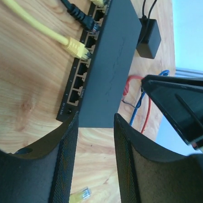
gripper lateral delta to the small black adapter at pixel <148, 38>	3.4in to the right
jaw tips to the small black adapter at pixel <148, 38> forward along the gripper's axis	7.2in
